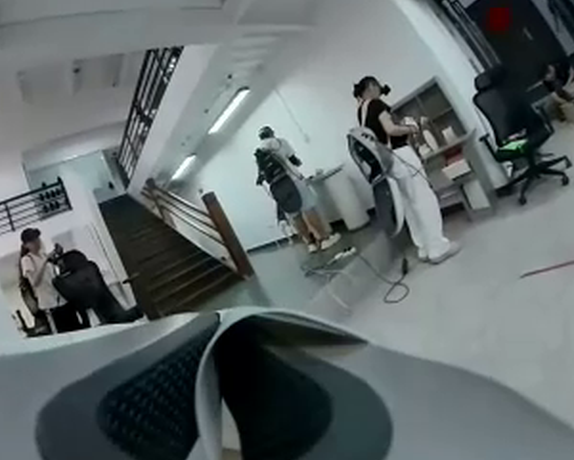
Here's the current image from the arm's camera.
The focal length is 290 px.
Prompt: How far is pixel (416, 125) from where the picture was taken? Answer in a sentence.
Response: From where the picture was taken, pixel (416, 125) is about 2.2 m away.

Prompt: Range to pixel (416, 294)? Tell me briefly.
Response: The range from the camera to pixel (416, 294) is 2.1 m.

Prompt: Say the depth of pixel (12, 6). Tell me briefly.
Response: Pixel (12, 6) lies at roughly 1.0 m from the camera.

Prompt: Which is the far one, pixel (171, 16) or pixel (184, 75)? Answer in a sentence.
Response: In terms of distance to the camera, between pixel (171, 16) and pixel (184, 75) the larger belongs to pixel (184, 75).

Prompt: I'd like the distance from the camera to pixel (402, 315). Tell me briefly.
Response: Measured from the camera, pixel (402, 315) is 1.9 m away.

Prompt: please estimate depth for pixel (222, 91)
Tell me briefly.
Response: Pixel (222, 91) is at a depth of 3.9 m.

